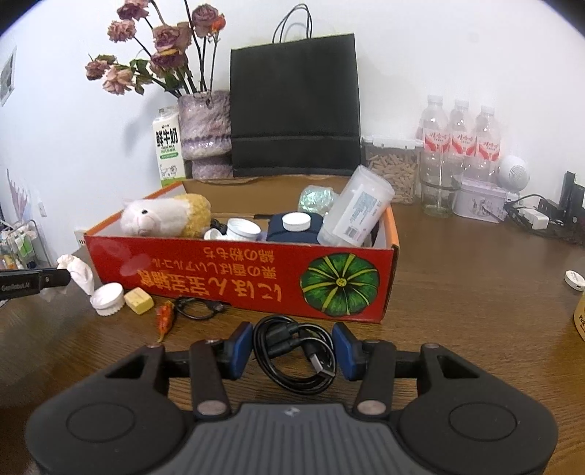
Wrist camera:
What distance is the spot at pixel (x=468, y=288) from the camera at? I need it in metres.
around 0.247 m
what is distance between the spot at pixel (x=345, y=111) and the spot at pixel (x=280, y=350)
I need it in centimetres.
around 43.1 cm
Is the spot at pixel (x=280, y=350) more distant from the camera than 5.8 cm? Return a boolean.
true
